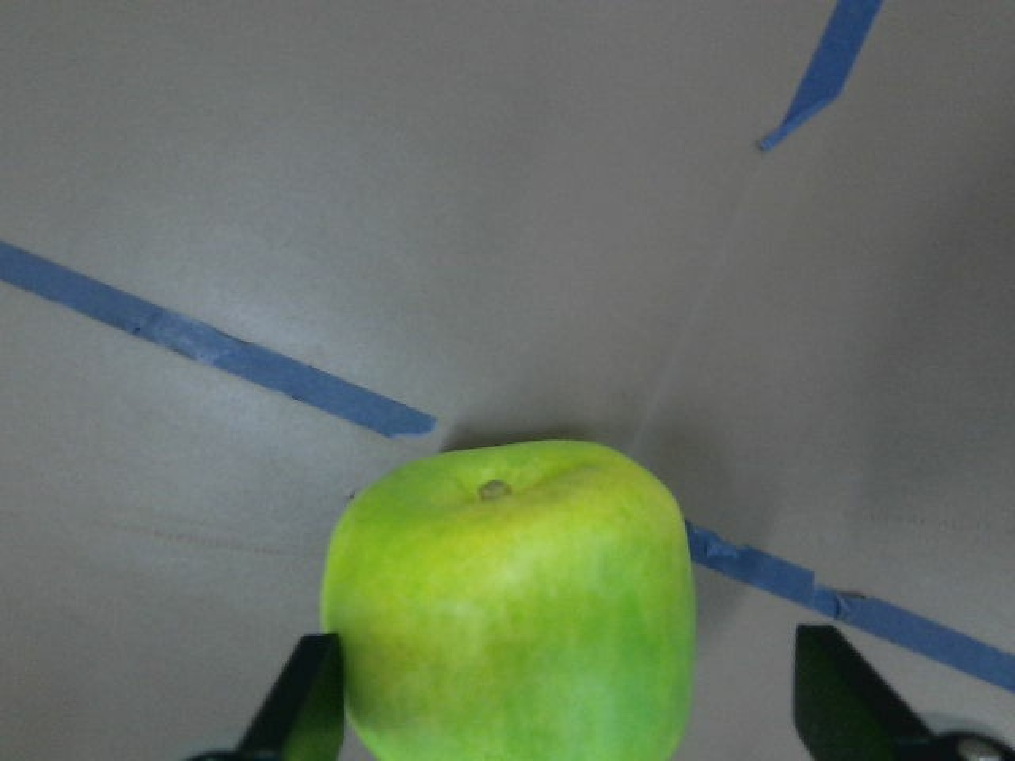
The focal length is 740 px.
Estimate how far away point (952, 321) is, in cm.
18.6
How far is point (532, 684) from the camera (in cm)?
13.3
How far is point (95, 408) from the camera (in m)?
0.200
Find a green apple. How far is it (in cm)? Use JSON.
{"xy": [509, 593], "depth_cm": 13.5}
